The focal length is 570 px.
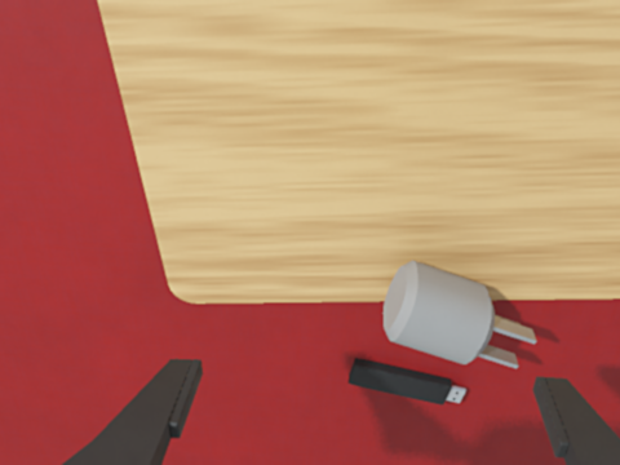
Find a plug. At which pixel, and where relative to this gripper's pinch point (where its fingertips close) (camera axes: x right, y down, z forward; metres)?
(446, 315), offset (0.029, -0.012, 0.029)

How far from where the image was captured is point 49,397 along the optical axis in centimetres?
26.6

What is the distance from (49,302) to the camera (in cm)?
23.7

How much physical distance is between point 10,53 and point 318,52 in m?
0.097

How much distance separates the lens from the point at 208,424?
266 mm

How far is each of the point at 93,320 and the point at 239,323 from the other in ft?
0.197

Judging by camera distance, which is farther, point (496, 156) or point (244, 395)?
point (244, 395)

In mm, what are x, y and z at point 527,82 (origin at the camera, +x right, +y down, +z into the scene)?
(68, -47, 173)

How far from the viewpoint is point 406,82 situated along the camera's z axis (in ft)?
0.580

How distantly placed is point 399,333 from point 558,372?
0.289ft

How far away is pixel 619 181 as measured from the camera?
186 mm

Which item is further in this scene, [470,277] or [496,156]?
[470,277]

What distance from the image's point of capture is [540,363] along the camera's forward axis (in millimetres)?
230

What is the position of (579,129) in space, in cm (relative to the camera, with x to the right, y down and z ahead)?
(8.7, -3.3, 17.9)

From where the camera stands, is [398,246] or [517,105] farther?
[398,246]

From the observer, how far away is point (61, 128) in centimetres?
19.7

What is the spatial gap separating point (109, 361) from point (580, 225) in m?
0.199

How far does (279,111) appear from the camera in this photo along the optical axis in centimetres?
18.6
